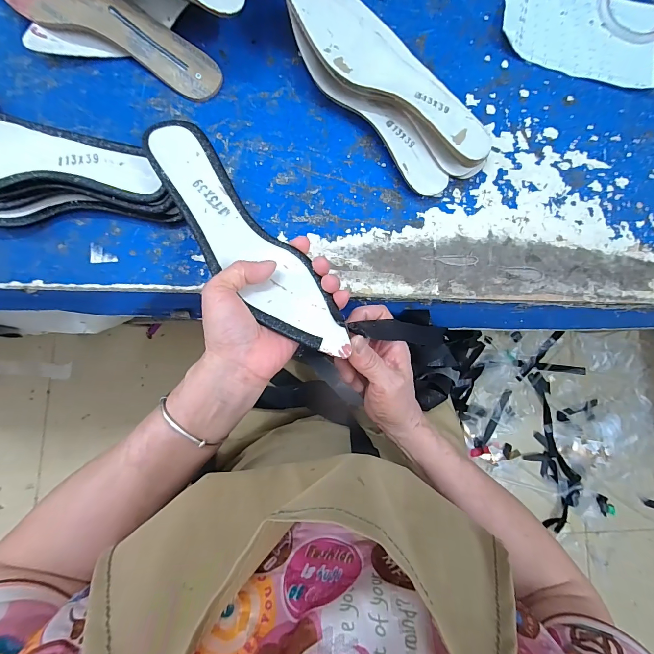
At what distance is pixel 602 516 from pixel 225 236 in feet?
4.25

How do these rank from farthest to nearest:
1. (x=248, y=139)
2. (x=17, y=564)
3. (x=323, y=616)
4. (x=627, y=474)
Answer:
1. (x=627, y=474)
2. (x=248, y=139)
3. (x=17, y=564)
4. (x=323, y=616)

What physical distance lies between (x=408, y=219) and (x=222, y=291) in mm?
218

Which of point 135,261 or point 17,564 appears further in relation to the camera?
point 135,261

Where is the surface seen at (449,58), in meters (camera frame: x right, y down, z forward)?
(0.146, -0.320, 0.361)

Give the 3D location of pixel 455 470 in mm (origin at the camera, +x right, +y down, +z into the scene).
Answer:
(119, 129, 302)

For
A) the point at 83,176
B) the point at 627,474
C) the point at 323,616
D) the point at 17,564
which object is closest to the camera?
the point at 323,616

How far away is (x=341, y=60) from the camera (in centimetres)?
31.3

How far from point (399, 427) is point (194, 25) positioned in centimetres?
47.8

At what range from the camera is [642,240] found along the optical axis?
351 millimetres

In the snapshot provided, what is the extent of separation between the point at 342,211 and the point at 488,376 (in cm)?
84.5

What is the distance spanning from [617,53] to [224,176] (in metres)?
0.50

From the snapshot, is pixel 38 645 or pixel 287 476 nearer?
pixel 38 645

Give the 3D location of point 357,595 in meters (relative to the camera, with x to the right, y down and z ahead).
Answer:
(0.017, 0.140, 0.181)

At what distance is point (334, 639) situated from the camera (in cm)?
16.9

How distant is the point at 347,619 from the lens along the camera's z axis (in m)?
0.17

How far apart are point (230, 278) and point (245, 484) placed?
15.2cm

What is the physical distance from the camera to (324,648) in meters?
0.17

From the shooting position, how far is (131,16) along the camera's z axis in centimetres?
33.9

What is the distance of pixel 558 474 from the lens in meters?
0.97

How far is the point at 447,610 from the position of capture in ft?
0.58

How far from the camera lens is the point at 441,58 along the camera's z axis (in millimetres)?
361

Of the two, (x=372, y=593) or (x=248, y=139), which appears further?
(x=248, y=139)
